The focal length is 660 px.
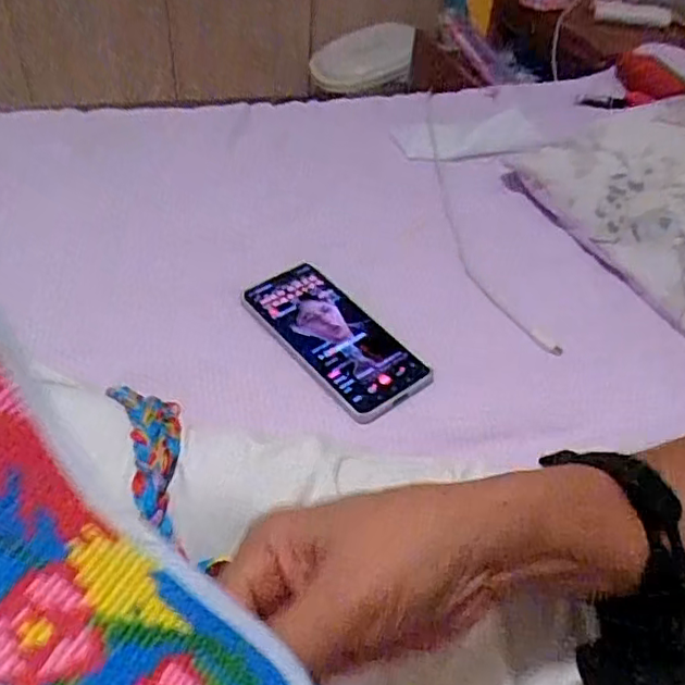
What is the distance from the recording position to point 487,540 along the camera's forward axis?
232mm

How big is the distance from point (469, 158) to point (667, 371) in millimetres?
359

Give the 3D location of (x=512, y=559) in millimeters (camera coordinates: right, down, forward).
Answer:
(62, 79, 243)

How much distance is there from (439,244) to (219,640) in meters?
0.502

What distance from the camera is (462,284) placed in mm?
613

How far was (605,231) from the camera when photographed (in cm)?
65.0

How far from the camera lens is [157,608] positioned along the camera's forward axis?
182 mm

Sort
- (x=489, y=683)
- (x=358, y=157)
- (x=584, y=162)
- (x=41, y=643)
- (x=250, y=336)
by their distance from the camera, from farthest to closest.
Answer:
(x=358, y=157) → (x=584, y=162) → (x=250, y=336) → (x=489, y=683) → (x=41, y=643)

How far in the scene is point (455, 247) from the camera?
2.092 ft

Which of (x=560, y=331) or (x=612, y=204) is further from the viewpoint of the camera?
(x=612, y=204)

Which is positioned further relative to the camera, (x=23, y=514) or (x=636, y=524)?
(x=636, y=524)

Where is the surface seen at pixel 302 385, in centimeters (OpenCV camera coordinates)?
(-3.1, 3.3, 51.7)

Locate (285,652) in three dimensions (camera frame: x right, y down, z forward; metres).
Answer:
(-0.017, 0.095, 0.203)

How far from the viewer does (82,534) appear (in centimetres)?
17.6

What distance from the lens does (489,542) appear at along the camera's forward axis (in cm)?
23.2

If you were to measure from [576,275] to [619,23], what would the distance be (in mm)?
1226

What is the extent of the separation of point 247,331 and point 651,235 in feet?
1.272

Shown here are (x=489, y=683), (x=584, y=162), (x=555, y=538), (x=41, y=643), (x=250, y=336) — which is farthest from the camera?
(x=584, y=162)

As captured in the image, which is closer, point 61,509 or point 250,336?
point 61,509

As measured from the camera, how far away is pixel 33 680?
0.511 ft

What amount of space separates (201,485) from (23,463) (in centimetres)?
18.5

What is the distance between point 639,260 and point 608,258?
0.092 ft

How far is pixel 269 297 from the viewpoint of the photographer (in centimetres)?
56.4
